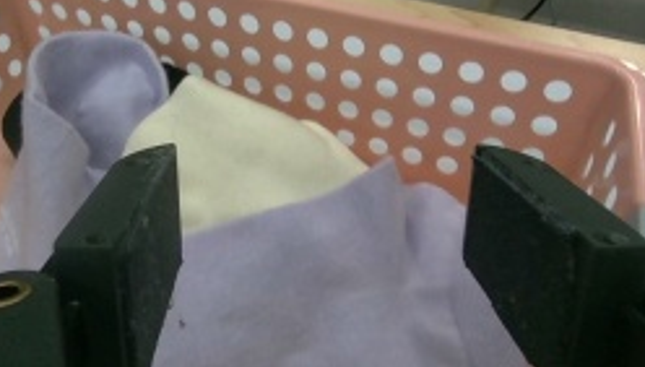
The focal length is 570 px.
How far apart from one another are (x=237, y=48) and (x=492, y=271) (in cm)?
17.4

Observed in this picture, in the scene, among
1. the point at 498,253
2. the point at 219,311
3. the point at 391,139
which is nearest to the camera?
the point at 498,253

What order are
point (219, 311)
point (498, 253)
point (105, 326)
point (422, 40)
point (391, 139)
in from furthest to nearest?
point (391, 139) > point (422, 40) > point (219, 311) > point (498, 253) > point (105, 326)

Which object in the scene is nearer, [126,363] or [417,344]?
[126,363]

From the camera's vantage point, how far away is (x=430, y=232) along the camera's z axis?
216 mm

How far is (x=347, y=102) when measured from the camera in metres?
0.239

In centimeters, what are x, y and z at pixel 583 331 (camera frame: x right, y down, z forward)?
(3.3, 1.9, 7.5)

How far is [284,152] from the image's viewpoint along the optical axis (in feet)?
0.686

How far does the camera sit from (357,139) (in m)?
0.249

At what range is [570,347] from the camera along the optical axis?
7.7 centimetres

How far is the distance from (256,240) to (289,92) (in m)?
0.083

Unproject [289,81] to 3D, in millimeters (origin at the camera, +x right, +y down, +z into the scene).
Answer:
(-14, -44, 241)

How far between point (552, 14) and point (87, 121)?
1.684 meters

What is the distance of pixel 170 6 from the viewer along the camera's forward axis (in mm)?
239

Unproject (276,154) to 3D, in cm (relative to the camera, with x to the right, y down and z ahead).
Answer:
(-1.7, -1.1, 20.8)

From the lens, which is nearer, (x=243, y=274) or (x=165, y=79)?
(x=243, y=274)

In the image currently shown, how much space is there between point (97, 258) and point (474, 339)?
0.149m

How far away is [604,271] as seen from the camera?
0.072 m

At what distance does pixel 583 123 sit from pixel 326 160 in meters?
0.091

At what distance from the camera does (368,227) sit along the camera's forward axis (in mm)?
202

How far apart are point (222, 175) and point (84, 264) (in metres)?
0.136

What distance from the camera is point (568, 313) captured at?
0.076 meters
